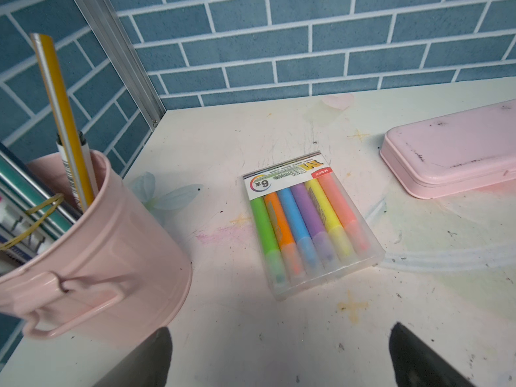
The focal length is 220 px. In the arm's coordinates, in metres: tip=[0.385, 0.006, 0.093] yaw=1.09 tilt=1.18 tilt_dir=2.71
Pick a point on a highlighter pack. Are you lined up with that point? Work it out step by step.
Highlighter pack: pixel (309, 228)
Going straight down, the gripper lands at: (291, 360)
Offset right in the picture: about 0.020 m
Offset up in the picture: about 0.097 m
Picture right, in the arm's axes = (cos(yaw), sin(yaw)) = (cos(1.09), sin(1.09)) = (0.462, 0.887)
Picture up, in the arm's axes = (-sin(yaw), cos(yaw)) = (-0.887, 0.462)
Move = offset right * picture right + offset up * picture up = 0.020 * (0.462, 0.887) + 0.097 * (-0.887, 0.462) = (-0.077, 0.063) m
New position = tip + move = (0.385, 0.006) + (-0.077, 0.063) = (0.308, 0.069) m
Distance to move = sqrt((-0.077)^2 + 0.063^2) = 0.099 m
Lined up (within 0.02 m)? 0.099 >= 0.02, so no
